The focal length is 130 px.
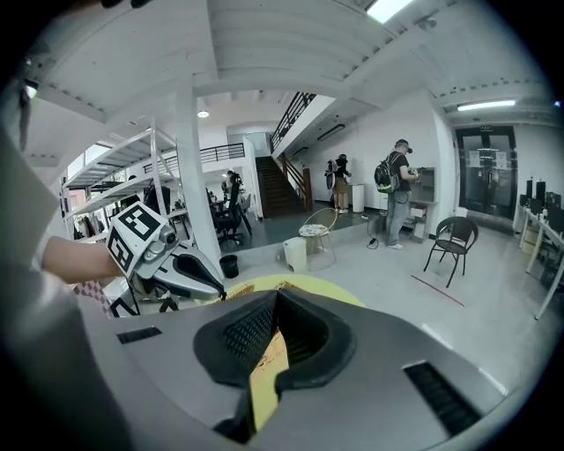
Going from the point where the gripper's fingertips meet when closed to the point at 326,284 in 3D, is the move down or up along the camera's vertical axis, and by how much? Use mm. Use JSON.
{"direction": "down", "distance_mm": 192}

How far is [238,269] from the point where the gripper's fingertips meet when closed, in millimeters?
2036

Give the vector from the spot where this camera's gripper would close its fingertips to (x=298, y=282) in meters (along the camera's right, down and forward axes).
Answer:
(0.079, 0.198, 0.425)

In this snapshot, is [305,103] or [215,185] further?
[215,185]

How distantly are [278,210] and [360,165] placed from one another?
2595 millimetres

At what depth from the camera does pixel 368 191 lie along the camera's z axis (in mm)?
3037

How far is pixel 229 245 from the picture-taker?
6.968ft

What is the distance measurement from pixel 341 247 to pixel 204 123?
7.882 m

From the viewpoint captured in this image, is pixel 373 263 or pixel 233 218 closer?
pixel 373 263

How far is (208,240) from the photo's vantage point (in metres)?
1.572

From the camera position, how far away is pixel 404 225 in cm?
222.7

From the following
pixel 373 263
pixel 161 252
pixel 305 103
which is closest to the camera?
pixel 161 252

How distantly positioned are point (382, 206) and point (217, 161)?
7066 mm

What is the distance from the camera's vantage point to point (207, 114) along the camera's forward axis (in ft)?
15.415

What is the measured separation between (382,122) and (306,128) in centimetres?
187.0

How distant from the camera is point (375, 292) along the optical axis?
3.674 ft

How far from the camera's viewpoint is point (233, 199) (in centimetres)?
200.5

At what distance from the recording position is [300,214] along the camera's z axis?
11.928 ft

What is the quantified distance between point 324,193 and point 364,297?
4378 millimetres

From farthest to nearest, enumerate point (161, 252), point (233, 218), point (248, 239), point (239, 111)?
1. point (239, 111)
2. point (248, 239)
3. point (233, 218)
4. point (161, 252)

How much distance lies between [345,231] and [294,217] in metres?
1.438

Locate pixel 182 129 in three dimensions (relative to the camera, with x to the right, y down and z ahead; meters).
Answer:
(-1.196, -1.133, 1.198)

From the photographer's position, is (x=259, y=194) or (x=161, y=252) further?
(x=259, y=194)

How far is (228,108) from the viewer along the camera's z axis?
5214 millimetres

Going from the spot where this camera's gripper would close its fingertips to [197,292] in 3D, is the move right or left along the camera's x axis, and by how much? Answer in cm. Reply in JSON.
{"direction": "left", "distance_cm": 11.7}

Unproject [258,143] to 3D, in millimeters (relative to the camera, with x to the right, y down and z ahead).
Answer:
(-1253, -4436, 6691)

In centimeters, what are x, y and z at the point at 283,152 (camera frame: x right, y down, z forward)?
(8.6, -290.1, 512.5)
